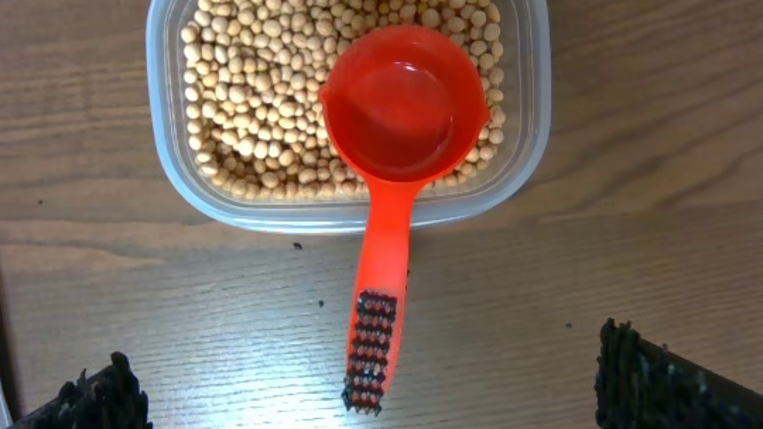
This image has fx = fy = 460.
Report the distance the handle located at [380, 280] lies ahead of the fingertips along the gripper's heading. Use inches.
3.4
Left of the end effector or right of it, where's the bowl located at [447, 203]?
right
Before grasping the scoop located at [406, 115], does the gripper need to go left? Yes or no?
no
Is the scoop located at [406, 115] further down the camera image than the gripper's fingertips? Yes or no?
no
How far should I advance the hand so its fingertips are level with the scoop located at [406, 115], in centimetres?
12.3
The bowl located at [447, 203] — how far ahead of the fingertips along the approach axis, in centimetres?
11.1
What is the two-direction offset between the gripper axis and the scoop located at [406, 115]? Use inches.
0.9 to the right and 1.2 up
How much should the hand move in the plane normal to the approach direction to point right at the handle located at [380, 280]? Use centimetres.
1.1 to the right and 2.7 down
